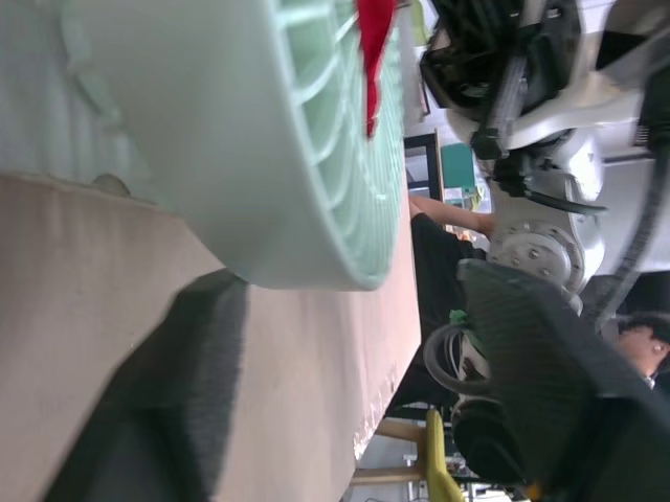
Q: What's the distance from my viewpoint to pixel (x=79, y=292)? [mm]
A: 114 millimeters
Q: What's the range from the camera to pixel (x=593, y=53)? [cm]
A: 16.4 centimeters
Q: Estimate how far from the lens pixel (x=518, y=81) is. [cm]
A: 14.8 centimeters
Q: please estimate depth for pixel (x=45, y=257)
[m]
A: 0.106 meters
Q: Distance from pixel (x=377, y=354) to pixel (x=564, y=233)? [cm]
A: 24.1 centimeters
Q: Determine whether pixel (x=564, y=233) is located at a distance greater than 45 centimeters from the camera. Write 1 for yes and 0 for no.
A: 0
